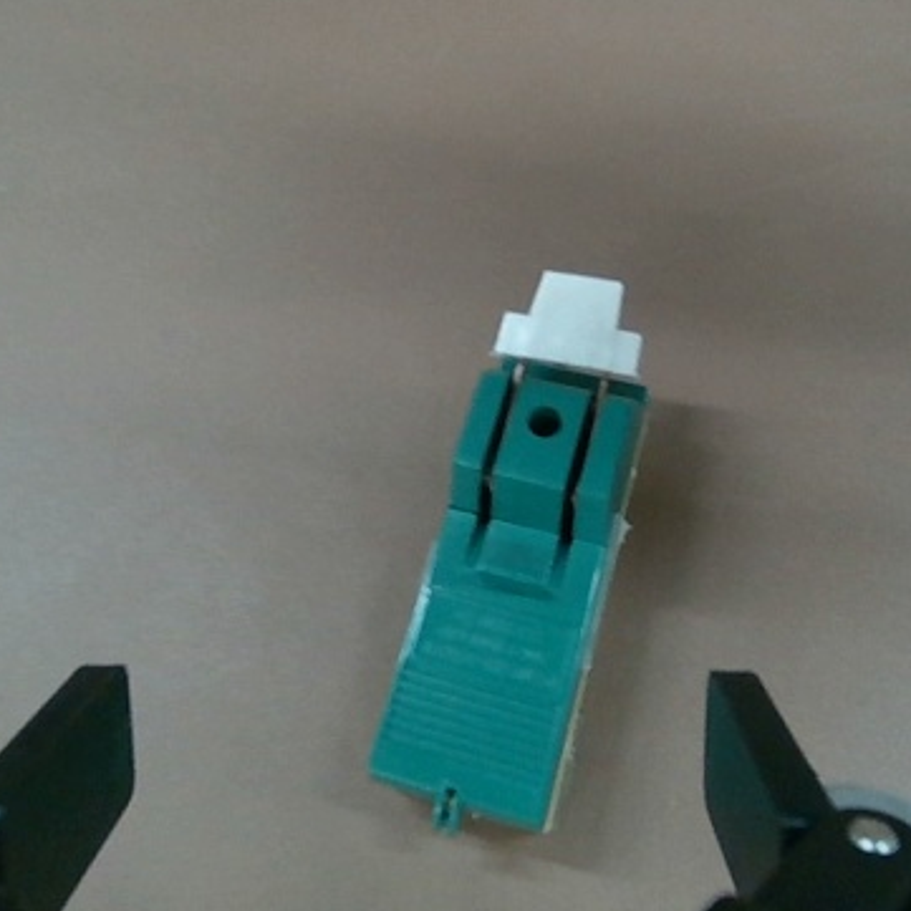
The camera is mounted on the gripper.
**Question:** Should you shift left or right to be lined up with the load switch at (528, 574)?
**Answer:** Right

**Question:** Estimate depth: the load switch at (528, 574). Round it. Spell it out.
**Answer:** Ten inches

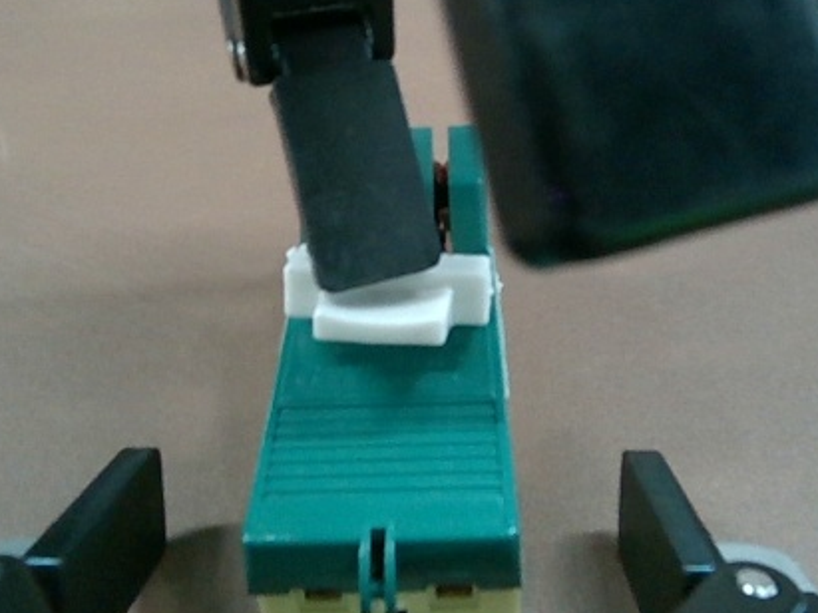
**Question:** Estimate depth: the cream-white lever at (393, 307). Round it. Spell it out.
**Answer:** Six inches

